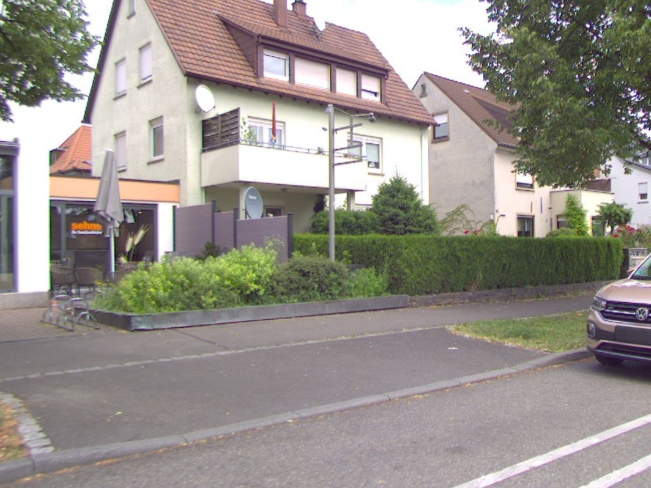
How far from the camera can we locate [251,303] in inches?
421

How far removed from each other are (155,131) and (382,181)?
27.9 feet

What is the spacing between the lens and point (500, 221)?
31.7 metres

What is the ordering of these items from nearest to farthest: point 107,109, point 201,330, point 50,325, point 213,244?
point 201,330
point 50,325
point 213,244
point 107,109

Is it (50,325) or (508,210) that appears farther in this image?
(508,210)

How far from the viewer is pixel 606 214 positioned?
28078mm

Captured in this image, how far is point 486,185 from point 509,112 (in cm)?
2006

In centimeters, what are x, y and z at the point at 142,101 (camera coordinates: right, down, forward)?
(-654, -499, 2296)

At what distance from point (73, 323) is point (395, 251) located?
6.00 metres

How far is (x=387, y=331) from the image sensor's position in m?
9.08

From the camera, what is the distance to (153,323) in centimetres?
941

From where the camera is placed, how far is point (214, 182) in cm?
1971

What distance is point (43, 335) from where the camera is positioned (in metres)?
8.99

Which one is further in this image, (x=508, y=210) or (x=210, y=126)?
(x=508, y=210)

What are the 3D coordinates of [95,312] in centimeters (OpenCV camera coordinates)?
(-376, 109, 1056)

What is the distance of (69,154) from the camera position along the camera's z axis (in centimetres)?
4495

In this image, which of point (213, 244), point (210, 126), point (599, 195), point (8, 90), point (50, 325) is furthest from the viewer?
point (599, 195)

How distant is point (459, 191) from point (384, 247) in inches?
858

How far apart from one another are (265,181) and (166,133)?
14.0ft

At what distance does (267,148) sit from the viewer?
62.6 ft

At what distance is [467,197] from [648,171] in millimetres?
17302

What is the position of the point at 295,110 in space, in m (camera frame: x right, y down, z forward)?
(-1.04, -4.76, 22.82)
